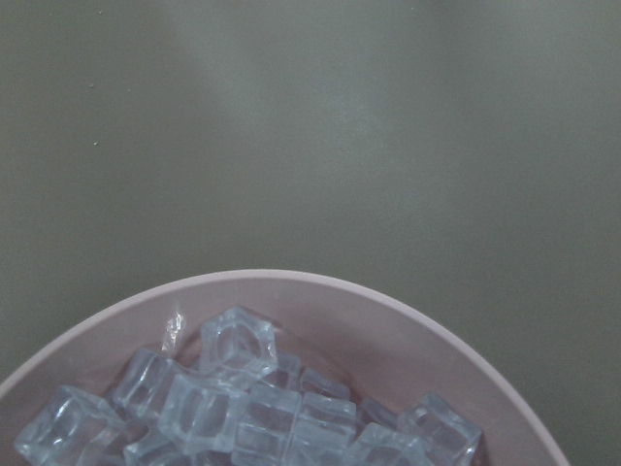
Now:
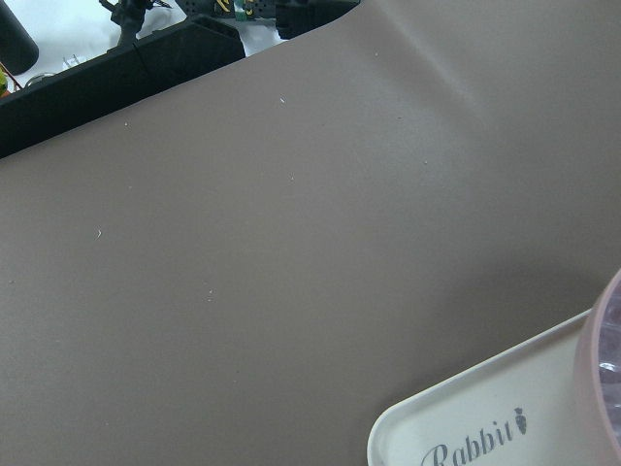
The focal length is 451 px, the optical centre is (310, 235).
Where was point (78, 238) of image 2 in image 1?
out of view
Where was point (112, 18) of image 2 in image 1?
out of view
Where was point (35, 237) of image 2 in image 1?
out of view
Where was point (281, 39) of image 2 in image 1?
out of view
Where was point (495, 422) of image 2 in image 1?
out of view
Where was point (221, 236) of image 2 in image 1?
out of view
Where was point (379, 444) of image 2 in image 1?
out of view
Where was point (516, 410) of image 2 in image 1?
out of view
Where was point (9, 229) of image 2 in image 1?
out of view
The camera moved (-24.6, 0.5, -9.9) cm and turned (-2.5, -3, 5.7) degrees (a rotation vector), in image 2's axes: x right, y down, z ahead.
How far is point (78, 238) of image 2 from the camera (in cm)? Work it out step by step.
Match in image 1: out of view, so can't triangulate
Depth: about 41.1 cm
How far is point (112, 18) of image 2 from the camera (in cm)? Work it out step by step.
Match in image 1: out of view, so can't triangulate
Depth: about 61.5 cm
